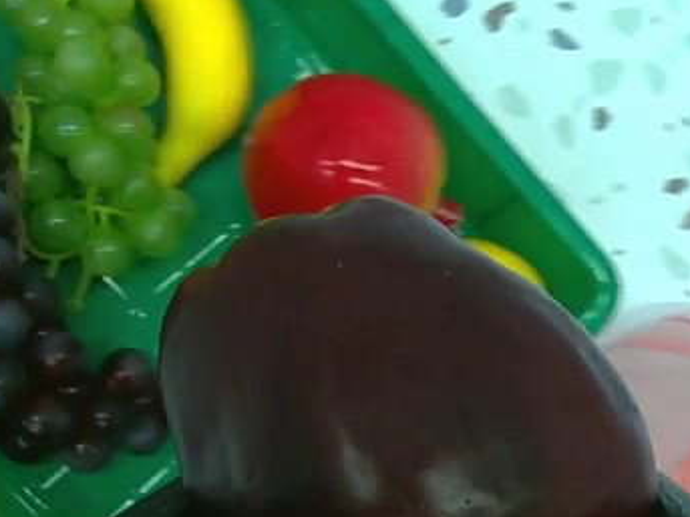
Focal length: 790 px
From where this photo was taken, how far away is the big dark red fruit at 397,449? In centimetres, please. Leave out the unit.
9.8
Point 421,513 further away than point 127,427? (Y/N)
N
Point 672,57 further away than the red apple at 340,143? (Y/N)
Y
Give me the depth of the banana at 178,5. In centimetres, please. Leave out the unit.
32.7
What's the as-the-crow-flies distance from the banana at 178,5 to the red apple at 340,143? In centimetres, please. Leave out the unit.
9.2
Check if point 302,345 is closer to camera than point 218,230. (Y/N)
Y
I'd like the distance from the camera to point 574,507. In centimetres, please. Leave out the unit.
10.0
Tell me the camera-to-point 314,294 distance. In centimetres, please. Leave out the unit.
11.2
